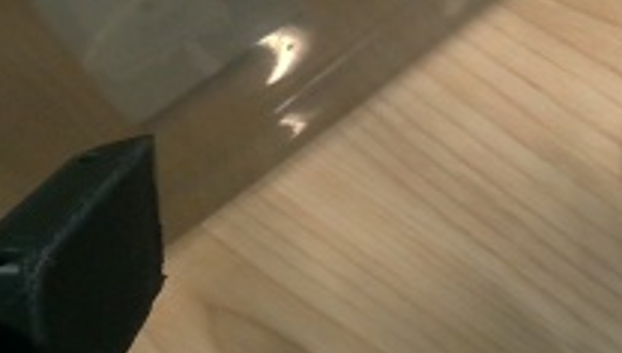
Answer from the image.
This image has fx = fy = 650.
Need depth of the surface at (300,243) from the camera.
about 5 in
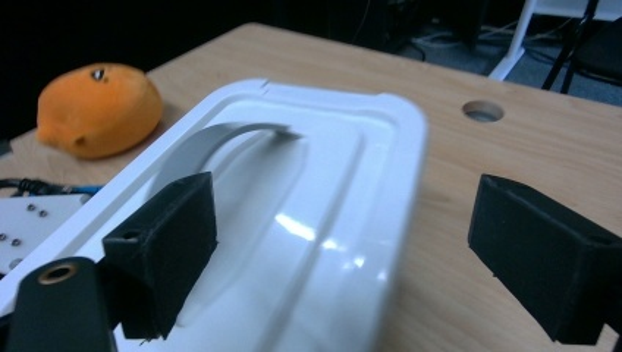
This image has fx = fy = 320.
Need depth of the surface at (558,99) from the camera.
about 16 in
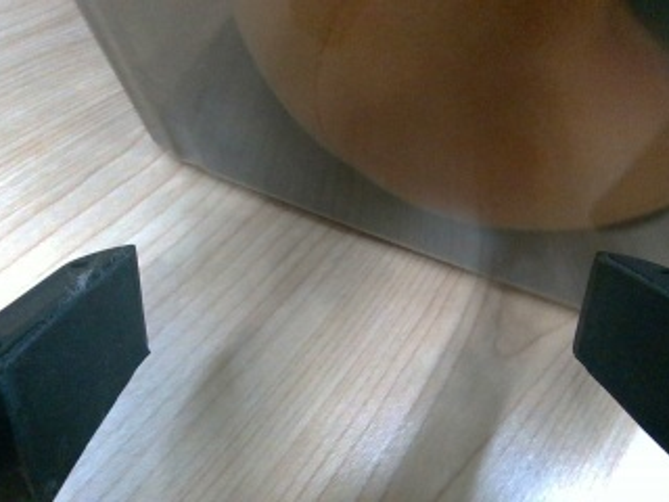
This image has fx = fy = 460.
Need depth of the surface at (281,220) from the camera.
about 5 in
